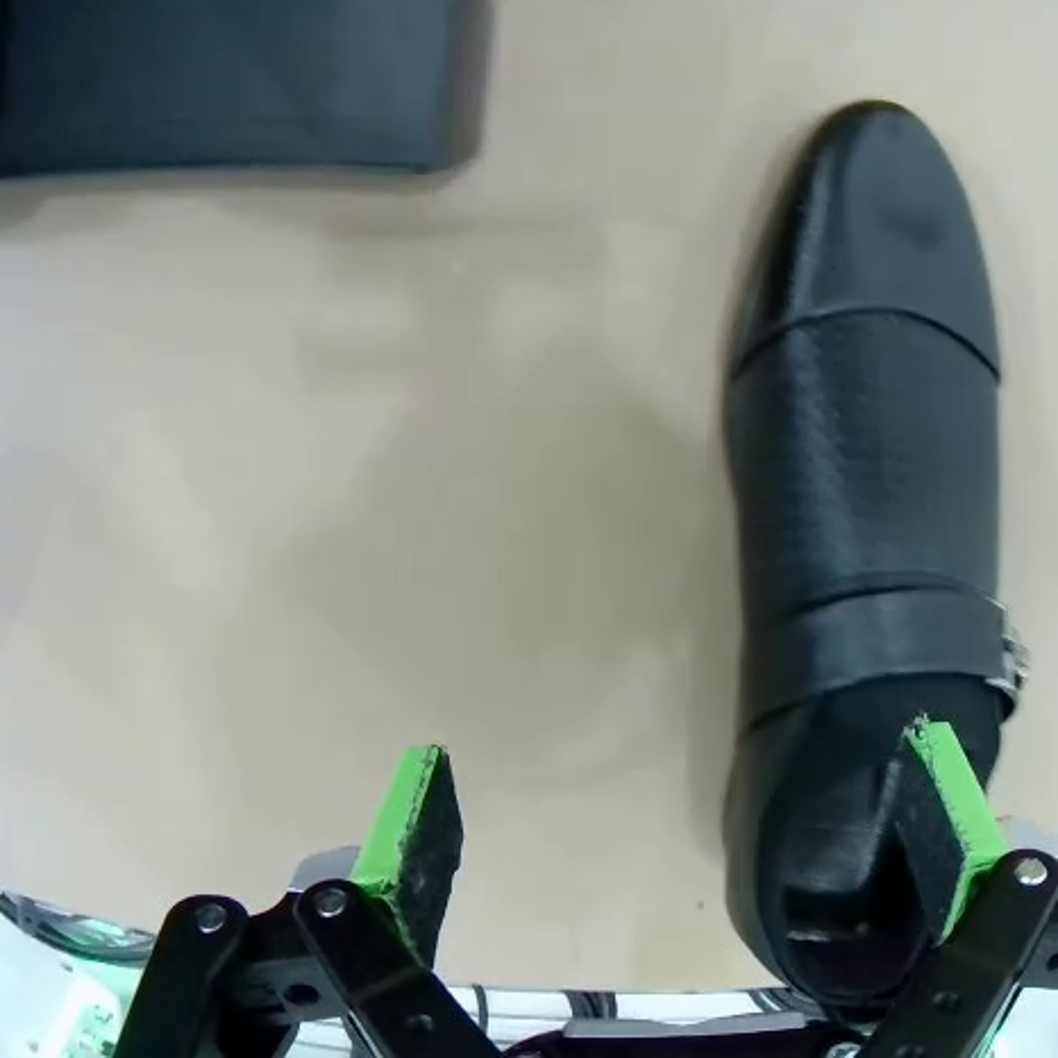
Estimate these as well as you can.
gripper opening for the black loafer (centimeters): 7.1
sensor-to-black loafer distance (centimeters): 20.7
